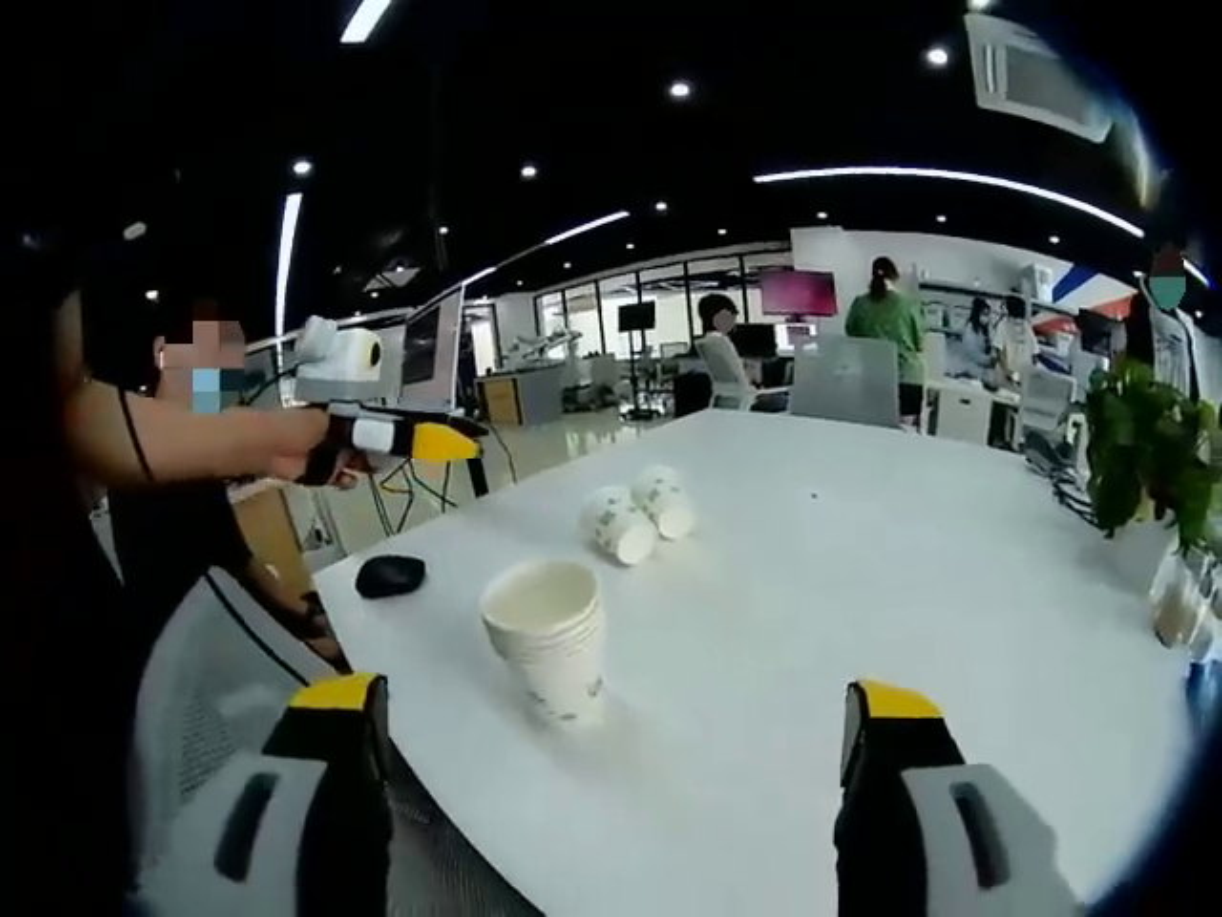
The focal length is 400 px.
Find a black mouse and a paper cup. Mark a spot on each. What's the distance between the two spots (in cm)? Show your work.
Black mouse: at (388, 574), depth ~ 43.2 cm
Paper cup: at (617, 526), depth ~ 43.6 cm
Difference across the image ~ 28.8 cm
Depth difference = 43.6 - 43.2 = 0.4 cm
Straight-line distance = sqrt(difference across the image**2 + depth difference**2) = sqrt(28.8**2 + 0.4**2) = 28.8 cm
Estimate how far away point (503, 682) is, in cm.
29.4
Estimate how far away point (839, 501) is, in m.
0.54
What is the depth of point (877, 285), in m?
1.77
